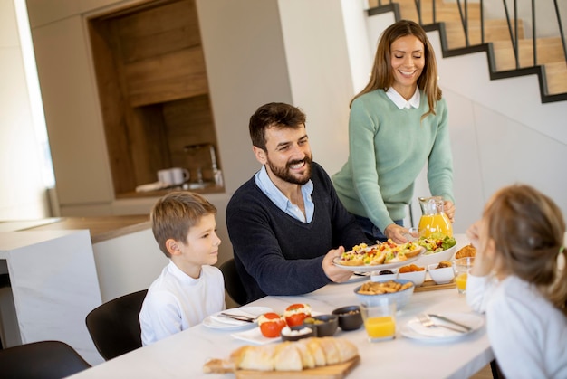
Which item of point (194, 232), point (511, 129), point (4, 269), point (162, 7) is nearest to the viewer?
point (194, 232)

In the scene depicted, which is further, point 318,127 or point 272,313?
point 318,127

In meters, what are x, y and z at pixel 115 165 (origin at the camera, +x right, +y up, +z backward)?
(-1.17, 0.17, -5.01)

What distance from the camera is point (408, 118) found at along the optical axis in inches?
119

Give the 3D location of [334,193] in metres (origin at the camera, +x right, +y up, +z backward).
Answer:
(0.19, -0.01, -2.70)

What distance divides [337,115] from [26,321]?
2.02 meters

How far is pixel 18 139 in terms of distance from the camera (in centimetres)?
633

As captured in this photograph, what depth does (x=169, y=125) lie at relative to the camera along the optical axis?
17.8 ft

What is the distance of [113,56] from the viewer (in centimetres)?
508

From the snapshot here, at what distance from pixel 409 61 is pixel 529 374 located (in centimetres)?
177

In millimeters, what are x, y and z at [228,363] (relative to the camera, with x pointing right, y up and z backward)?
(-122, -389, -1606)

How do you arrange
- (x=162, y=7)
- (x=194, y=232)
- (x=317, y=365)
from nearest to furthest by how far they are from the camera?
(x=317, y=365)
(x=194, y=232)
(x=162, y=7)

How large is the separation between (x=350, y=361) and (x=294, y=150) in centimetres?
102

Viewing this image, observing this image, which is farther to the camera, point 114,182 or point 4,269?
point 114,182

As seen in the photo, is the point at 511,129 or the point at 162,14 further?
the point at 162,14

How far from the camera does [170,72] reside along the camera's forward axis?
4910 millimetres

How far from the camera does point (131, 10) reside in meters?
4.80

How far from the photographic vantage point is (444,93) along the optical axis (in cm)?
424

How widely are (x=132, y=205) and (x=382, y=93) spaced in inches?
92.6

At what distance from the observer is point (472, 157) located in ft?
13.7

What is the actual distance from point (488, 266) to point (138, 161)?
3836mm

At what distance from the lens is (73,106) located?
506 centimetres

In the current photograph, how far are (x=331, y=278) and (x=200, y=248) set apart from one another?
47cm
